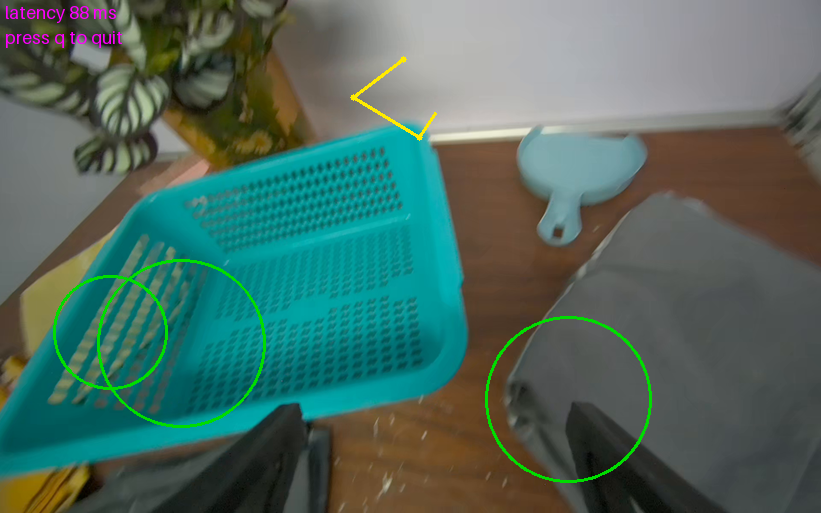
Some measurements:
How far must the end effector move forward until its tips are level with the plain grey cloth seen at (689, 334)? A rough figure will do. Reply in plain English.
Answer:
To be level with the plain grey cloth seen at (689, 334), the gripper must still advance 5 inches.
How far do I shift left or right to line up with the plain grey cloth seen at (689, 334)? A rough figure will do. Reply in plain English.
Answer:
The left/right displacement of the plain grey cloth seen at (689, 334) relative to the tool tip is 9 inches to the right.
